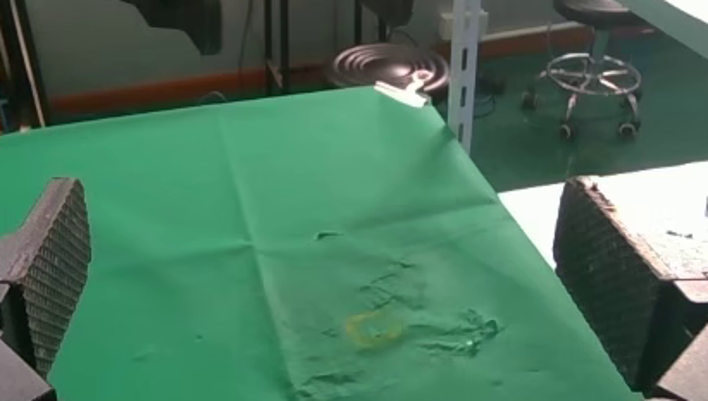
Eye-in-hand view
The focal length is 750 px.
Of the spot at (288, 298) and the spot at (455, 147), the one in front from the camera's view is the spot at (288, 298).
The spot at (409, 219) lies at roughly 735 millimeters from the camera.
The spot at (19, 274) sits 112 millimeters from the camera.
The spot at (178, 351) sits 594 millimeters from the camera.
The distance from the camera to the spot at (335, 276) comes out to 670 millimeters.
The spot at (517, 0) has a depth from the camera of 2889 millimeters.
